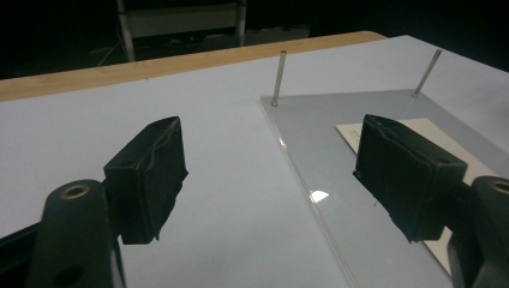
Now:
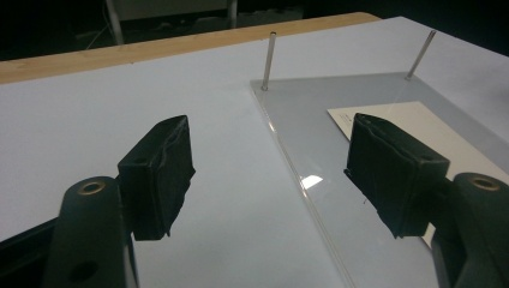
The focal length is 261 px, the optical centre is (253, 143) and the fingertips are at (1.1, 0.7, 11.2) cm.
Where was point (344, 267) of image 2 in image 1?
[355, 282]
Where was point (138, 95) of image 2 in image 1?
[152, 110]
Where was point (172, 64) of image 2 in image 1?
[185, 80]
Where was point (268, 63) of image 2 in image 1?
[278, 80]
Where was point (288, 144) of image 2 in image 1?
[298, 159]
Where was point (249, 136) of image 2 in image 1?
[259, 150]
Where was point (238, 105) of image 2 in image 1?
[248, 120]
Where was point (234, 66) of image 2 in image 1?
[245, 83]
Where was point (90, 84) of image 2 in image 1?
[107, 99]
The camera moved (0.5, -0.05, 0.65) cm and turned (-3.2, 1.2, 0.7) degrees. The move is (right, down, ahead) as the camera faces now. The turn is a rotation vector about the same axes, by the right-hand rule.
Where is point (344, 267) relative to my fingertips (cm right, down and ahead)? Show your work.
Same point in image 1: (355, 282)
Lens distortion: small
Corrected for the turn = (355, 282) rotated by (3.2, -1.2, -0.7) degrees = (348, 262)
Disparity in y = 262 - 267 = -5 px, too small to triangulate
Estimated depth ≈ 16.6 cm
Right of the camera ≈ 5.9 cm
Down from the camera ≈ 8.0 cm
From the fingertips = (right, down, depth) - fingertips = (5.9, 8.0, 16.6) - (1.1, 0.7, 11.2) = (4.8, 7.3, 5.4) cm
Would the fingertips close on that exact spot? no
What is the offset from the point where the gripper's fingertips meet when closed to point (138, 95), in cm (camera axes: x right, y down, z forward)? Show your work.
Same point in image 1: (152, 110)
Lens distortion: small
Corrected for the turn = (152, 110) rotated by (3.2, -1.2, -0.7) degrees = (144, 96)
Disparity in x = 144 - 138 = 6 px, too small to triangulate
Estimated depth ≈ 27.3 cm
Right of the camera = (x - centre x) * depth / focal length = (138 - 253) * 27.3 / 261 = -12.0 cm
Down from the camera = (y - centre y) * depth / focal length = (95 - 143) * 27.3 / 261 = -5.0 cm
From the fingertips = (right, down, depth) - fingertips = (-12.0, -5.0, 27.3) - (1.1, 0.7, 11.2) = (-13.1, -5.7, 16.1) cm
Would the fingertips close on that exact spot? no
